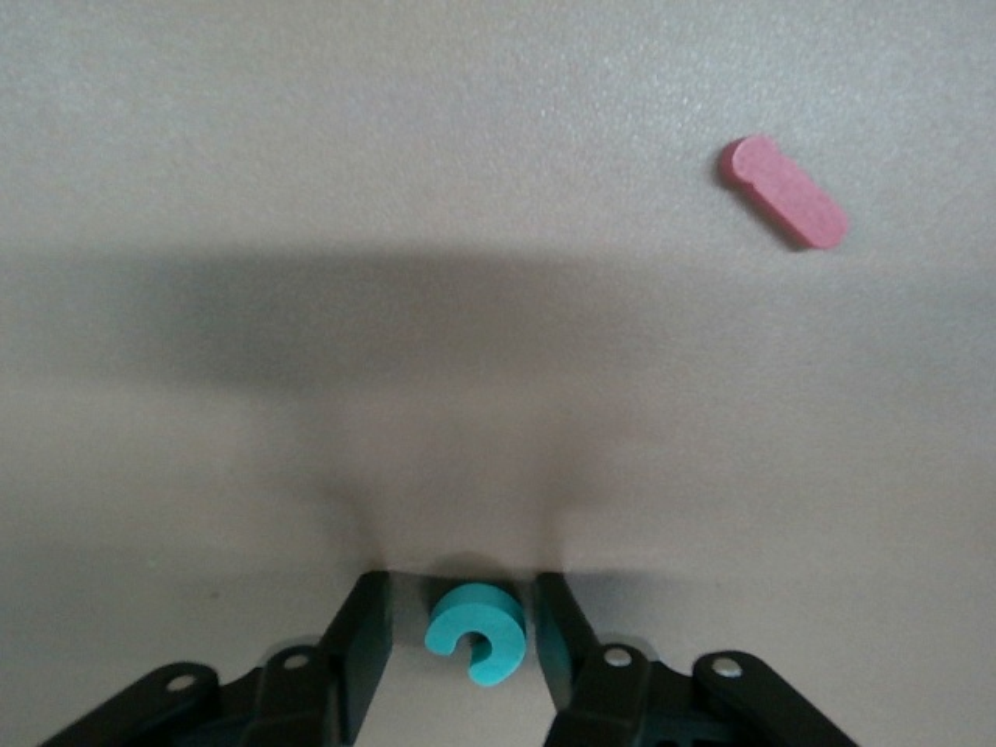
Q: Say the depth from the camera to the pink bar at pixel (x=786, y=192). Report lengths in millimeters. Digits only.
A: 119
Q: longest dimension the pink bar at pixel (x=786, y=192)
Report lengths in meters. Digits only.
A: 0.031
